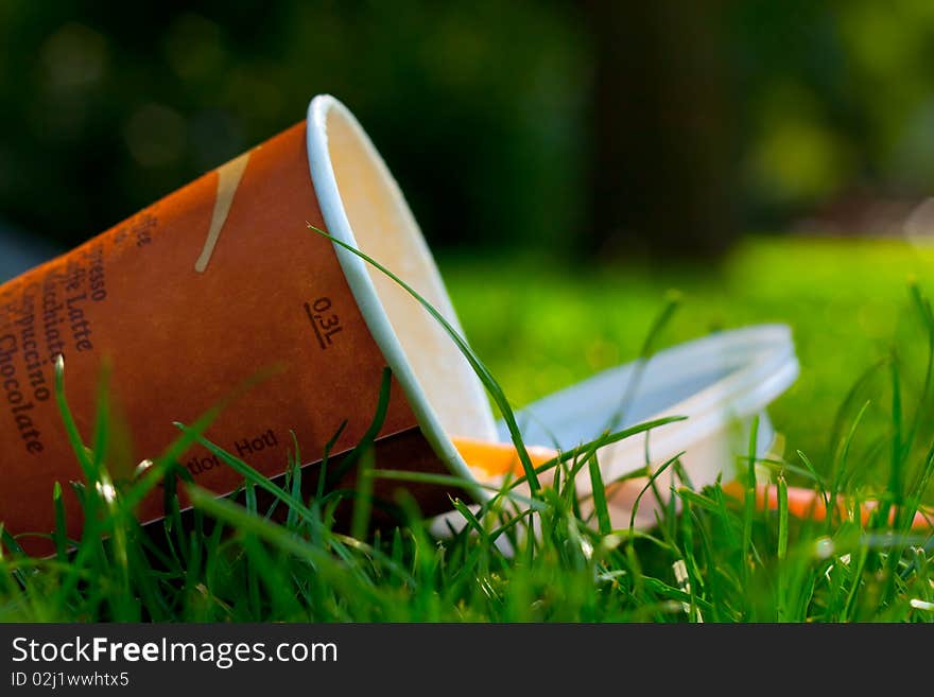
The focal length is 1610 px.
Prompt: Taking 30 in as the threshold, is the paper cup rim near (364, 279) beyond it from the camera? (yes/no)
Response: No

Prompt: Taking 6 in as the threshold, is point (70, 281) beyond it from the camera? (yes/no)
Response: Yes

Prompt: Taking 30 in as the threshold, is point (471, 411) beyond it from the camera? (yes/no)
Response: No

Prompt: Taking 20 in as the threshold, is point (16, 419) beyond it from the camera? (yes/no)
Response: No

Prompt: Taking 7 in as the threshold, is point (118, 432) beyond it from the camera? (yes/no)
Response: Yes

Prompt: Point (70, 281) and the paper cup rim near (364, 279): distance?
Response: 7 cm

